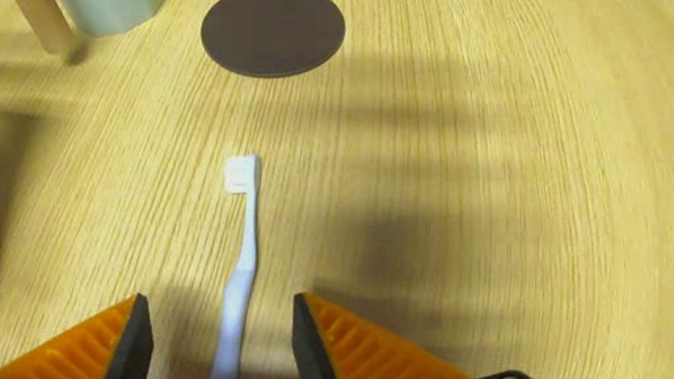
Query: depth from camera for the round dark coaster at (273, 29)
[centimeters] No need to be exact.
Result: 23 centimeters
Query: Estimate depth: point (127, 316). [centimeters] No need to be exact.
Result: 12 centimeters
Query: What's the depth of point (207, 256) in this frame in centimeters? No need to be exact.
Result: 17 centimeters
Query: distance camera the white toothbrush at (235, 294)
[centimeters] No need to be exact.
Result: 17 centimeters
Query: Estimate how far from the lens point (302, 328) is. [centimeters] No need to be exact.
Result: 13 centimeters
